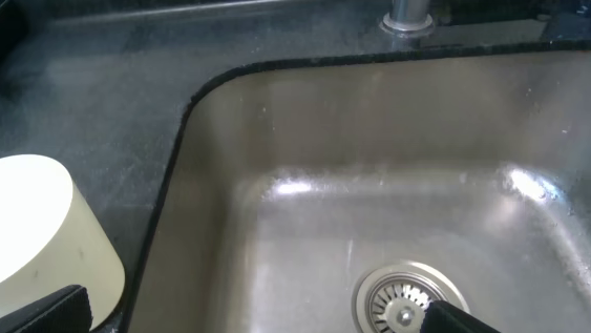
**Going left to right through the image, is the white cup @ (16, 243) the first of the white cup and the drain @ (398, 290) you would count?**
yes

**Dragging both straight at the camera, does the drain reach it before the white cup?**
no

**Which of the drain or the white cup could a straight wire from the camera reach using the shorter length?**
the white cup

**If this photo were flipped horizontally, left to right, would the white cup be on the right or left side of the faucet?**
right

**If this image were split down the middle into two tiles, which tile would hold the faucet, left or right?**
right

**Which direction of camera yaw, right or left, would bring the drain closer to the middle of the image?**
right

